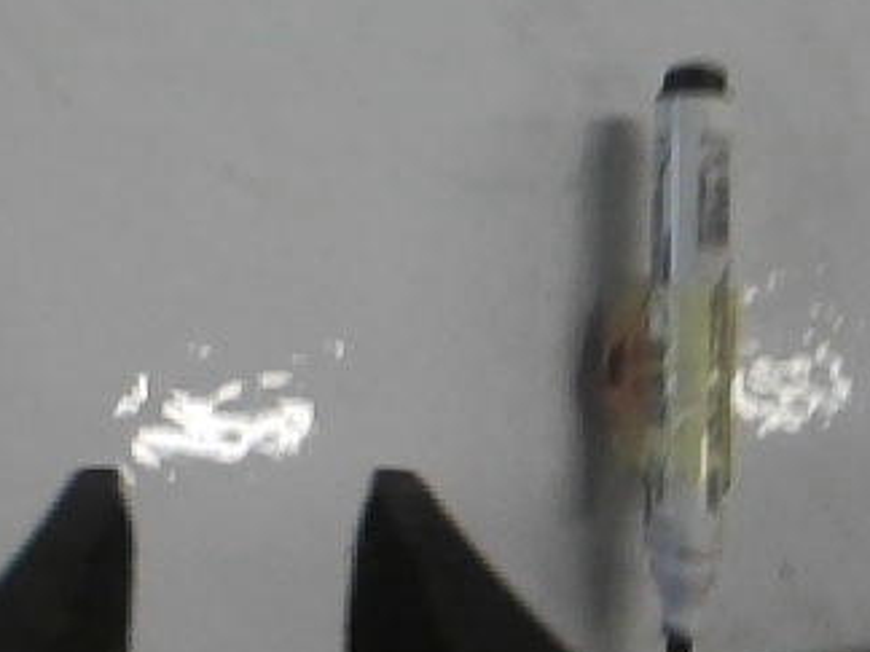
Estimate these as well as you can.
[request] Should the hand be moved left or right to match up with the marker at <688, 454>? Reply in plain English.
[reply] Horizontally, the marker at <688, 454> is offset from the gripper to the right.
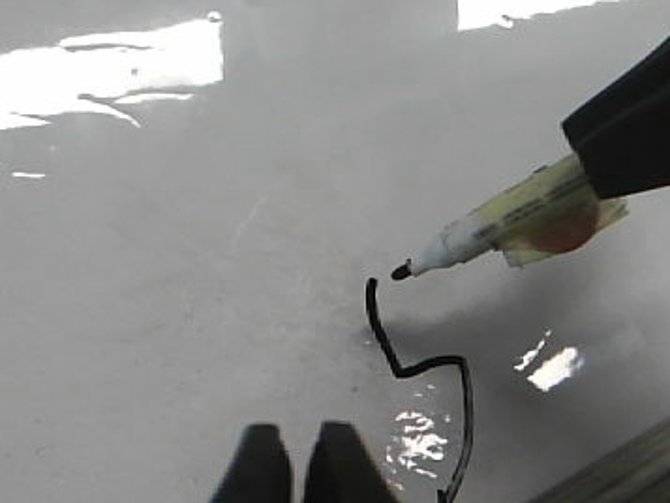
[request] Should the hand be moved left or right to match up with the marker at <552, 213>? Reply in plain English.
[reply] Horizontally, the marker at <552, 213> is offset from the gripper to the right.
